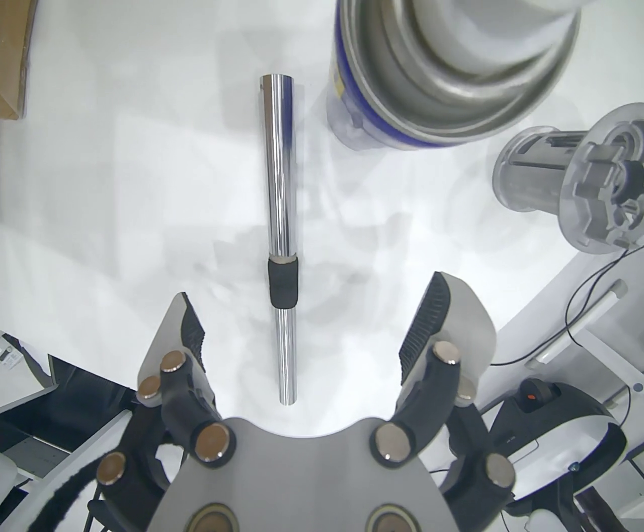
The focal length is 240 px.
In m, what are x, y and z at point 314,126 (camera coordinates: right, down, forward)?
(0.002, -0.076, 0.126)

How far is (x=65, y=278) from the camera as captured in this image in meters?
0.17

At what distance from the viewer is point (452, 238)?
15.0 centimetres

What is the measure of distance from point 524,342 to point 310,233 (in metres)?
1.22

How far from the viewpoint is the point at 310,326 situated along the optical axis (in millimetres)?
184

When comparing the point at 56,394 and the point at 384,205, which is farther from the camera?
the point at 56,394

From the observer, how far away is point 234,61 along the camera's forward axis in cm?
11.4

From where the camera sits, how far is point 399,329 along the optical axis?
7.22 inches

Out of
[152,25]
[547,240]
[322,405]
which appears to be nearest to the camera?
[152,25]

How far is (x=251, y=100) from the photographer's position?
12.2 cm

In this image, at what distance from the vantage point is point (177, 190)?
0.473 ft

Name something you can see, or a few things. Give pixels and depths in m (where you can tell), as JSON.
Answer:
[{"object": "metal canister", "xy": [443, 75]}, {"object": "chrome tube", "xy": [280, 200], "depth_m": 0.135}]

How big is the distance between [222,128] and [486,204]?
160mm

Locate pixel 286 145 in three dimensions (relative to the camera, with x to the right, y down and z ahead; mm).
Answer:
(-12, -63, 122)

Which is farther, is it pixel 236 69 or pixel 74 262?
pixel 74 262

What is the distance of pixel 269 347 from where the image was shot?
0.644 ft

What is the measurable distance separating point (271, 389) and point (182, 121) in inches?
8.32

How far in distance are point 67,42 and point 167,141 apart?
0.243ft
